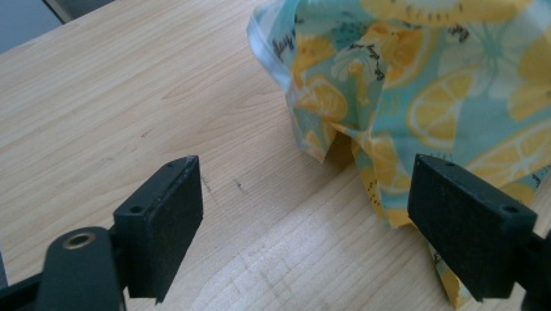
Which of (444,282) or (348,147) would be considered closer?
(444,282)

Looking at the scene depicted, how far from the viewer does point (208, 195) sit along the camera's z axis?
0.217m

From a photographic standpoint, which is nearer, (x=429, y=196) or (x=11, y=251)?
(x=429, y=196)

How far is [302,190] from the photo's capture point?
21.3 centimetres

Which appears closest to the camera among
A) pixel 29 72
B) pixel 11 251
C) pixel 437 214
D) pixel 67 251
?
pixel 67 251

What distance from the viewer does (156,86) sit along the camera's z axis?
0.901ft

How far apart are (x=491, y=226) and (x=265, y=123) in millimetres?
193

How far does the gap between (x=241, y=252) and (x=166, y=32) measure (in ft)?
0.832

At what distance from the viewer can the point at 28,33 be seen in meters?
1.064

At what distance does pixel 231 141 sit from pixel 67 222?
0.140 m

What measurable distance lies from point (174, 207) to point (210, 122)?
0.587 feet

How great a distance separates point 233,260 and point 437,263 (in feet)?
0.432

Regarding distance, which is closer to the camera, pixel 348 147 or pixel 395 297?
pixel 395 297

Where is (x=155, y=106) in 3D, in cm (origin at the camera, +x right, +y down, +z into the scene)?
(-11.2, -4.6, 26.3)

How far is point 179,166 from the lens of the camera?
8.9cm

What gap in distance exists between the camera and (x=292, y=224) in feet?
0.661

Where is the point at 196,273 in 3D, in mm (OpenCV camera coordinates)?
(-53, 80, 191)

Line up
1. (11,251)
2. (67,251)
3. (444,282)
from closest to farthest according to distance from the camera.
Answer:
(67,251) < (444,282) < (11,251)

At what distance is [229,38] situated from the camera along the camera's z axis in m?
0.298

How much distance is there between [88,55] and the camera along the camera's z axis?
0.305 m

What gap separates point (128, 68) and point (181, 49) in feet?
0.186

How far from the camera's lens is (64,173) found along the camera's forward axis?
0.238m

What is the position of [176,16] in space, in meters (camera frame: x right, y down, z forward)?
(-0.114, -0.160, 0.323)
